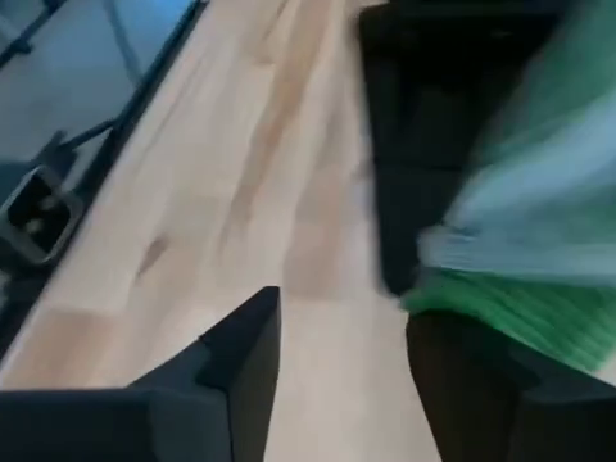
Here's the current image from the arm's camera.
Q1. Which has the lower depth value, the green bandage near (553, 244) or pixel (392, 154)?
A1. Should be the green bandage near (553, 244).

Q2. depth of pixel (207, 433)
A2. It's roughly 5.1 centimeters from the lens.

Q3. Depth of pixel (390, 370) from the viewer?
A3. Maybe 20.8 centimeters.

Q4. farther from camera: pixel (272, 261) or pixel (140, 55)?
A4. Pixel (140, 55), I'd say.

Q5. Estimate how far from the lens pixel (507, 422) is.
A5. Approximately 6.0 centimeters.

